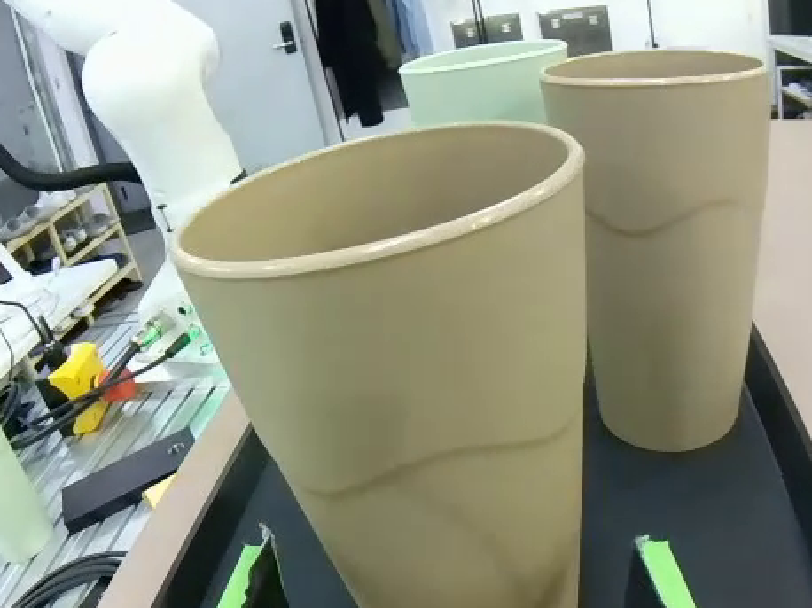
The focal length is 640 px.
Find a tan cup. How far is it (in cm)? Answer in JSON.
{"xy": [387, 286], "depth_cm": 9.4}
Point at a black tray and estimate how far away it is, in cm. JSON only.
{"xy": [749, 513], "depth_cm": 22.6}
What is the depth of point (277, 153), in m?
4.034
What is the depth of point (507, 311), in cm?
10.4
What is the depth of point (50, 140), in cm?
281.9
